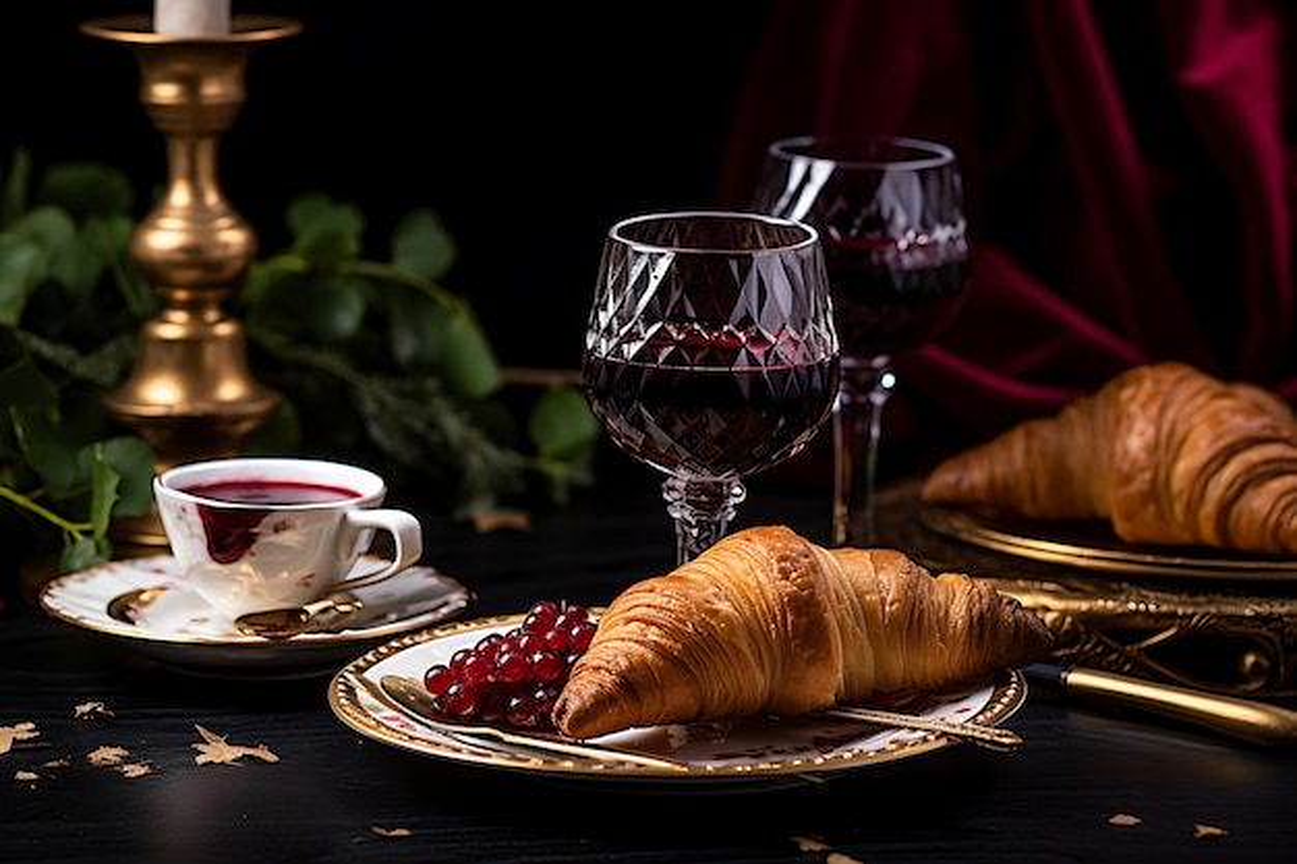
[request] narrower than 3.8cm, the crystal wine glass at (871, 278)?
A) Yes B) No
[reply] B
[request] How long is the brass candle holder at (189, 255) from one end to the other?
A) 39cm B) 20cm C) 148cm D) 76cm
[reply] B
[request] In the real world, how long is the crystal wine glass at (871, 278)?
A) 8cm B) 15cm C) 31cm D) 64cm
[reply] B
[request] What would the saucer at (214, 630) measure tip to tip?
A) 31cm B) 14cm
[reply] B
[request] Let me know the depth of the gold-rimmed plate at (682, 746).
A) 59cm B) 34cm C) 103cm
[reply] C
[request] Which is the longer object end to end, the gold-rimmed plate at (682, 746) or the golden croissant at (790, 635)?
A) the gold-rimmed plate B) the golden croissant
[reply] A
